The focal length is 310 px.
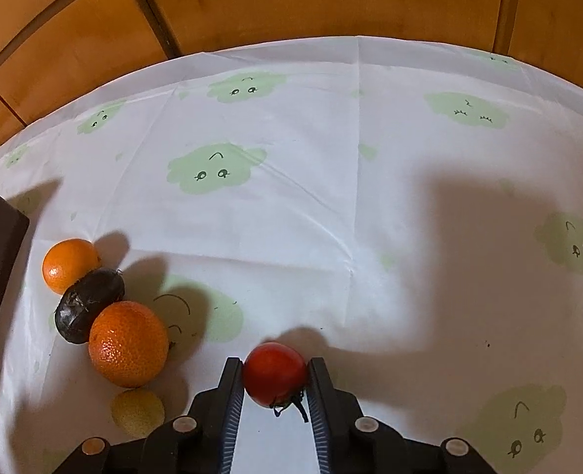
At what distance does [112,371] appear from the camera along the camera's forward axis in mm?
104

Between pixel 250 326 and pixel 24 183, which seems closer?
pixel 250 326

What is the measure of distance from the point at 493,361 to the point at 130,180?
249 millimetres

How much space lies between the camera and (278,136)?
195 millimetres

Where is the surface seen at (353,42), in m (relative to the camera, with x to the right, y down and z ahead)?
(0.063, -0.196, 0.254)

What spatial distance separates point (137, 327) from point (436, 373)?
12.9 cm

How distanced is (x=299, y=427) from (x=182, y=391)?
0.06 meters

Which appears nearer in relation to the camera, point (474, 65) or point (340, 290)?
point (340, 290)

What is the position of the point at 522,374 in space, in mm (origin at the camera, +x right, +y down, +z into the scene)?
(109, 57, 100)

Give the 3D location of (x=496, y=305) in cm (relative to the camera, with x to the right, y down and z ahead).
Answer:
(9.9, 2.8, 12.0)

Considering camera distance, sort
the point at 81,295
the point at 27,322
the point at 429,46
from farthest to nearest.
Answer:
the point at 429,46 > the point at 27,322 > the point at 81,295

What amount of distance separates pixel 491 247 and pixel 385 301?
0.222 feet

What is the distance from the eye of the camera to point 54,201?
21.2 centimetres

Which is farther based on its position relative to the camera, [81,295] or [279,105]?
[279,105]

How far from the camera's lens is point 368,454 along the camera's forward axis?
63 mm

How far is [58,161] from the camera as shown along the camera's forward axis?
247 millimetres

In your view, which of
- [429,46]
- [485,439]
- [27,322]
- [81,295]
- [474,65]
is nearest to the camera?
[485,439]

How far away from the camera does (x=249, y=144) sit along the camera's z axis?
0.20m

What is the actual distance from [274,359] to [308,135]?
14.1 centimetres

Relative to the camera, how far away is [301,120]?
200 millimetres

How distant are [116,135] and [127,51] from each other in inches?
7.02

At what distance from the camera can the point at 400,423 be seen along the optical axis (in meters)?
0.10

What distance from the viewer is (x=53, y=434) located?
109mm
